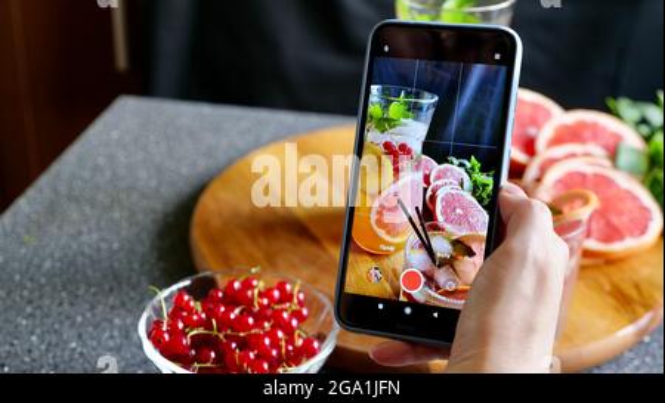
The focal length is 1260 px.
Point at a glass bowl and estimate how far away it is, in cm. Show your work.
Position in the image: (220, 278)
Edges: (144, 310), (336, 322)
Apparent size = sqrt((336 - 144)**2 + (322 - 310)**2) = 192 px
Real size ~ 12.0 cm
Depth = focal length * real size / apparent size = 1260 * 12.0 / 192 = 78.8 cm
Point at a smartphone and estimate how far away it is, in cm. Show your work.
Position in the image: (424, 174)
Edges: (395, 337), (454, 27)
Apparent size = sqrt((454 - 395)**2 + (337 - 27)**2) = 316 px
Real size ~ 16.7 cm
Depth = focal length * real size / apparent size = 1260 * 16.7 / 316 = 66.6 cm
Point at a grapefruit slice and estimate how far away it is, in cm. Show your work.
Position in the image: (587, 132)
Edges: (541, 130), (640, 136)
Apparent size = sqrt((640 - 541)**2 + (136 - 130)**2) = 99 px
Real size ~ 8.2 cm
Depth = focal length * real size / apparent size = 1260 * 8.2 / 99 = 104.4 cm
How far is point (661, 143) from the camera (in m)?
0.98
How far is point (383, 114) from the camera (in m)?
0.67
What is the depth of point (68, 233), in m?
0.97
